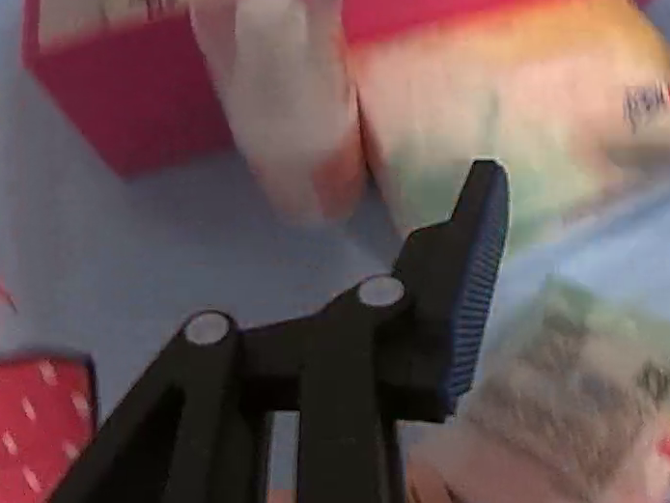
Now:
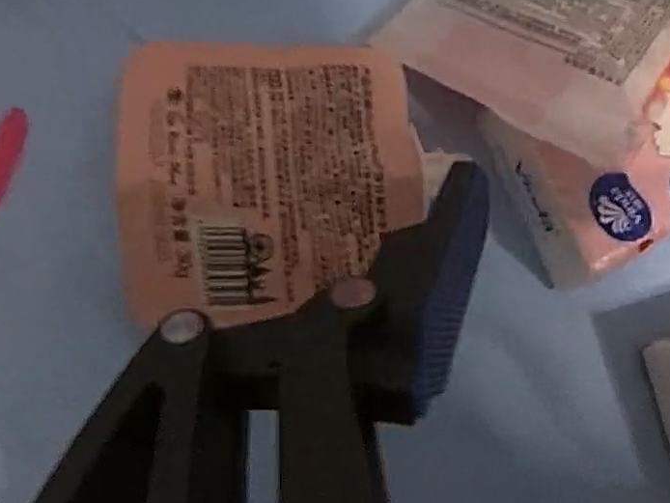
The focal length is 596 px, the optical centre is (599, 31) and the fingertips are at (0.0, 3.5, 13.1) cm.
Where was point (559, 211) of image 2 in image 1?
out of view
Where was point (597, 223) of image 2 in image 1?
out of view
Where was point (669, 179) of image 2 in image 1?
out of view
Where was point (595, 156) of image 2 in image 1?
out of view
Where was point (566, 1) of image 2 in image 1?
[551, 426]
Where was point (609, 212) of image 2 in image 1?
out of view
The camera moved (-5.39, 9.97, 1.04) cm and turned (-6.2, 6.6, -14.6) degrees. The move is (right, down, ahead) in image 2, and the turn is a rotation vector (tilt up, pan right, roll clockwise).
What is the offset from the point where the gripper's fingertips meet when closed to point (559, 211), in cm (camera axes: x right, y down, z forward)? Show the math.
Match in image 1: out of view, so can't triangulate
Depth ≈ 13.1 cm
Right of the camera = (x - centre x) · depth / focal length = (559 - 599) · 13.1 / 596 = -0.9 cm
Down from the camera = (y - centre y) · depth / focal length = (211 - 31) · 13.1 / 596 = 4.0 cm
From the fingertips = (right, down, depth) - fingertips = (-0.9, 4.0, 13.1) - (0.0, 3.5, 13.1) = (-0.9, 0.5, 0.0) cm
If I closed now, would that point be between the fingertips? yes
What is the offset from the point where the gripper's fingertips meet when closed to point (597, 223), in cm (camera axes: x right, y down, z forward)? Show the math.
Match in image 1: out of view, so can't triangulate
Depth ≈ 13.2 cm
Right of the camera ≈ 0.0 cm
Down from the camera ≈ 4.4 cm
From the fingertips = (right, down, depth) - fingertips = (0.0, 4.4, 13.2) - (0.0, 3.5, 13.1) = (0.0, 0.9, 0.1) cm
If I closed now, would that point be between the fingertips? yes
